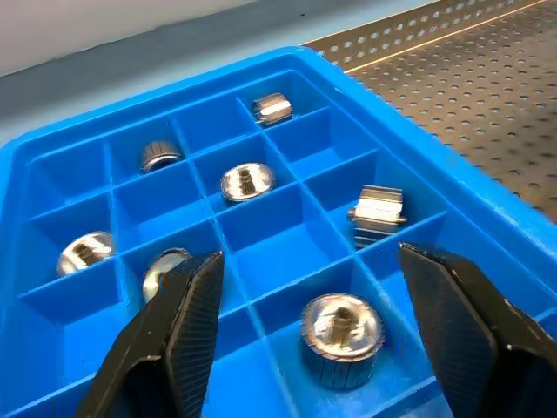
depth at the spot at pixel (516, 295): 13.8 cm
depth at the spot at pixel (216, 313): 9.3 cm
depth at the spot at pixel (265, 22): 44.4 cm
